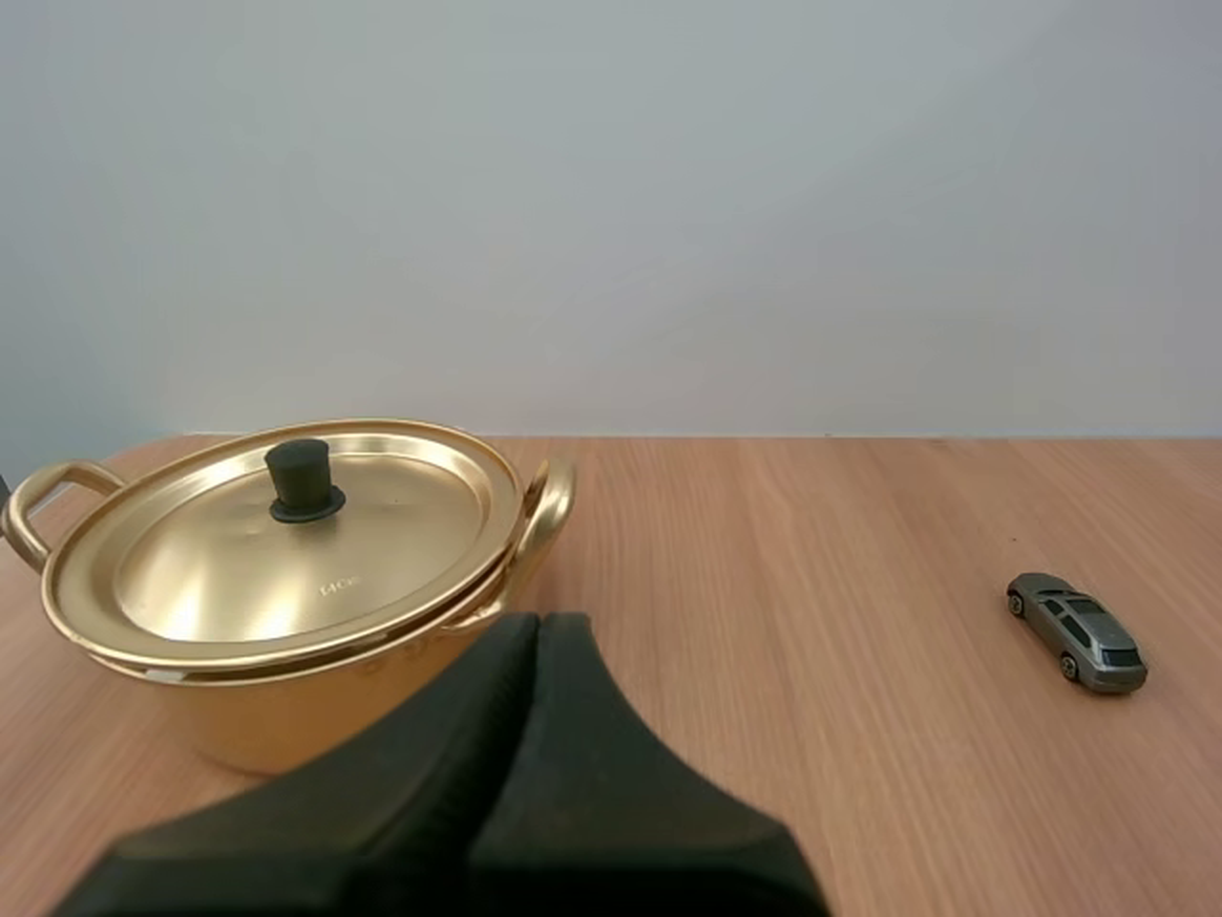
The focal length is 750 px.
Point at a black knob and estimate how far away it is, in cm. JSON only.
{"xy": [302, 478], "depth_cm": 27.1}
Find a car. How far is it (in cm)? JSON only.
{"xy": [1079, 635], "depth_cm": 30.3}
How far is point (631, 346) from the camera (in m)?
0.478
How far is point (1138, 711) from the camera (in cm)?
29.2
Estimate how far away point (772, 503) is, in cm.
43.1
